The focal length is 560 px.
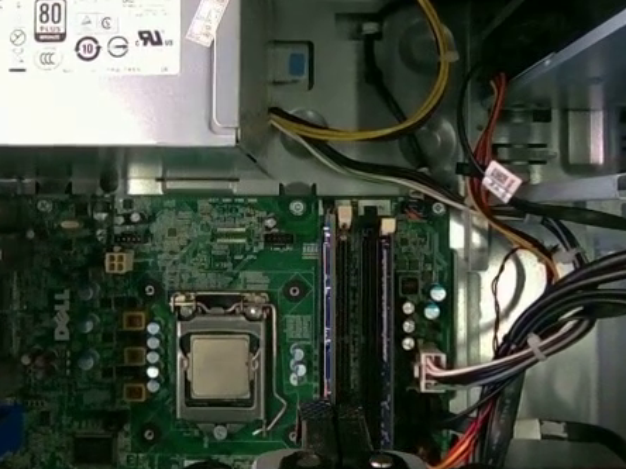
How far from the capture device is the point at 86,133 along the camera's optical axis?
0.147 m

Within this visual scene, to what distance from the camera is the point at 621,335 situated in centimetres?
31.2

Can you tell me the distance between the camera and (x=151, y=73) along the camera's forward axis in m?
0.146

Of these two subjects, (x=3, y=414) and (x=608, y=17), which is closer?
(x=608, y=17)

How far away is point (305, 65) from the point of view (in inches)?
11.62

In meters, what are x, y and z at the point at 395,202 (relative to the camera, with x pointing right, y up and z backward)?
(0.042, 0.017, -0.289)

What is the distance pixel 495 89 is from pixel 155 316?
20.0 centimetres

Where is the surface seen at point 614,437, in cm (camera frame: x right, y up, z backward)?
(14.0, -9.5, -26.8)

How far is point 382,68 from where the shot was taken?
11.64 inches

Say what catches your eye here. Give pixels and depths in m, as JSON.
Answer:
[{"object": "processor", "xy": [220, 368], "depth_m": 0.285}]

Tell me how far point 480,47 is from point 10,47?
0.749 ft

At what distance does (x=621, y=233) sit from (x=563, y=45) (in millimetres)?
128

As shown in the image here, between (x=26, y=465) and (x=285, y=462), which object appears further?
(x=26, y=465)

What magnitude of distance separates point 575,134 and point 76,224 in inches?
10.46

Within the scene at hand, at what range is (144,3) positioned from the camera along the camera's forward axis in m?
0.145

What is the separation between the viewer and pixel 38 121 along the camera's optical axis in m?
0.147

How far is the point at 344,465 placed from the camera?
4.54 inches

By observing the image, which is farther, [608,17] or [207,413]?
[207,413]
